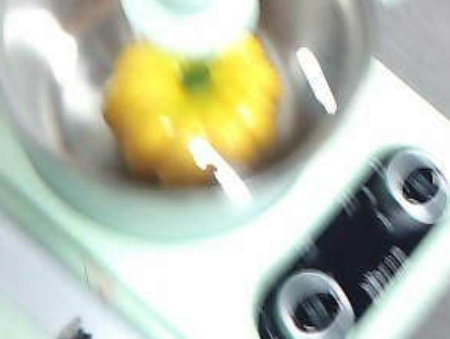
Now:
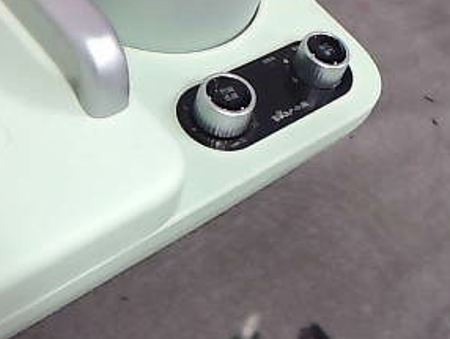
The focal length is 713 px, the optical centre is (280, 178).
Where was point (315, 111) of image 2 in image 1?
[413, 255]
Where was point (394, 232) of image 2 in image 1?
out of view
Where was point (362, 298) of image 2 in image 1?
out of view
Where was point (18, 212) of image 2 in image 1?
out of view
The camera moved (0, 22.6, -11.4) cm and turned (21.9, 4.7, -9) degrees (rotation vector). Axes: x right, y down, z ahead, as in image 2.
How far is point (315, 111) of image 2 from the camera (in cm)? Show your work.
Match in image 1: (413, 255)
Lens distortion: small
Corrected for the turn = (413, 255) rotated by (-21.9, -4.7, 9) degrees = (328, 573)
Parallax in y = 573 - 111 = 462 px
Pixels from centre = 573 - 178 = 395 px
Depth = (focal length * move down - pixels from centre * move ahead) / parallax = (713 * 22.6 - 395 * (-11.4)) / 462 = (16113.8 - (-4503)) / 462 = 20616.8 / 462 = 44.6 cm
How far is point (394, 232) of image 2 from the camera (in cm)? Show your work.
Match in image 1: out of view, so can't triangulate
Depth ~ 47.6 cm
